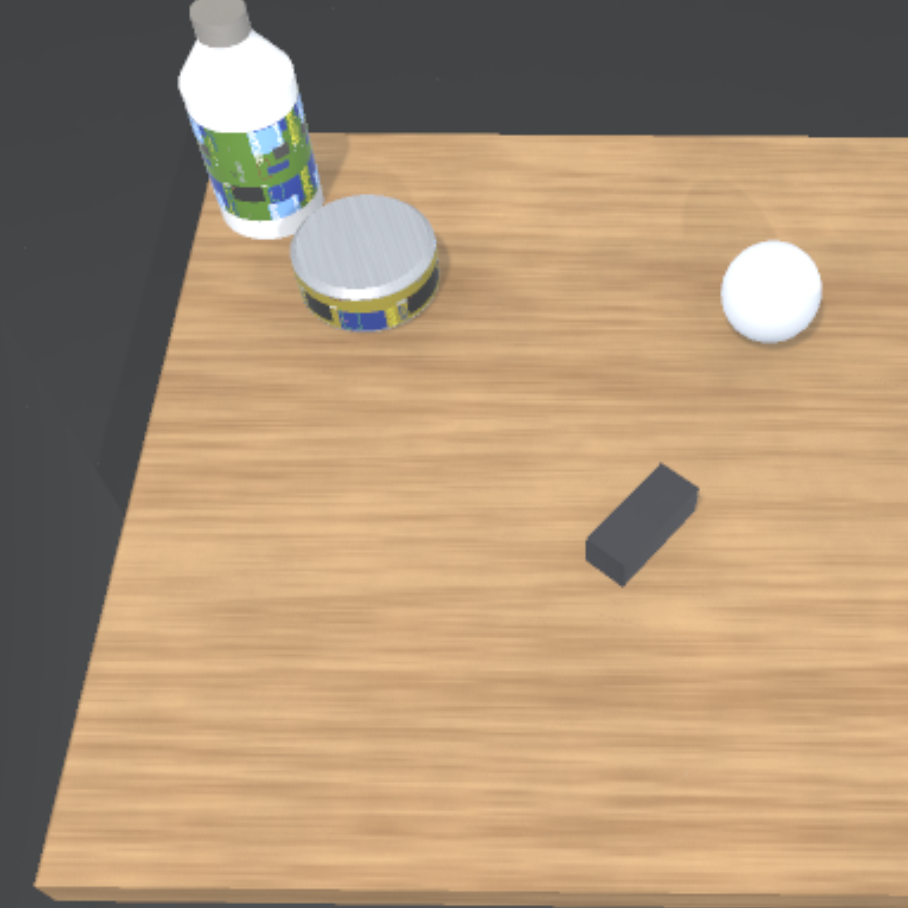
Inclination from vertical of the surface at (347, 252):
90°
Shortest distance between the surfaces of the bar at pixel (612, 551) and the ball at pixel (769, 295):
4.1 inches
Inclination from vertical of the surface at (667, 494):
90°
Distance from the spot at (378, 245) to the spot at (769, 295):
8.9 inches
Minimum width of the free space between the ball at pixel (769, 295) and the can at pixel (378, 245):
6.6 inches
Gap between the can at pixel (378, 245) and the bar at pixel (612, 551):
7.2 inches
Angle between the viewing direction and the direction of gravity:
36°
